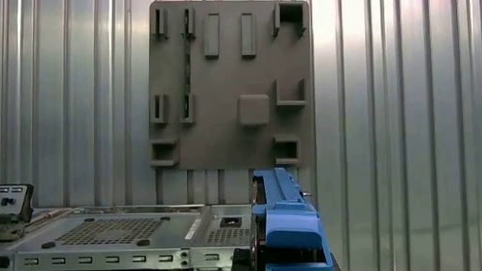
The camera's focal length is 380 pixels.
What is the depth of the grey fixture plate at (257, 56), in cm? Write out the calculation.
Actual size ≈ 21.4 cm
Edge pixels: (231, 1), (231, 168)
Apparent size = 168 − 1 = 167 px
Depth = focal length × actual size ÷ apparent size = 380 × 21.4 ÷ 167 = 48.7 cm
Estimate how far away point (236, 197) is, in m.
0.48
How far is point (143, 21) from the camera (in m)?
0.49
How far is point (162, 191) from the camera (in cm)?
48.0
